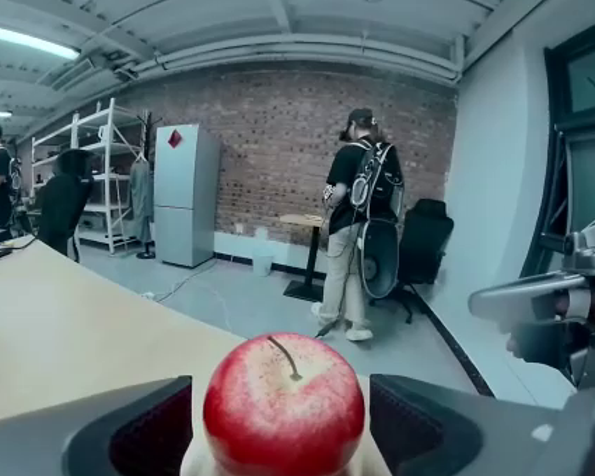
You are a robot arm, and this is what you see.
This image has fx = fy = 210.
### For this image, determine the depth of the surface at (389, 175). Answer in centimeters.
Around 121.7 centimeters.

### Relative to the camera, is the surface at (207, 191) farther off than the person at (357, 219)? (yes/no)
Yes.

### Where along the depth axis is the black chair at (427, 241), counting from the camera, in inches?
Around 80.6 inches.

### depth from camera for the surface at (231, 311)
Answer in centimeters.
Around 149.6 centimeters.

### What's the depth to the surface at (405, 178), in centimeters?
Around 226.9 centimeters.

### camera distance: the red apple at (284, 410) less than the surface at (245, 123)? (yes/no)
Yes.

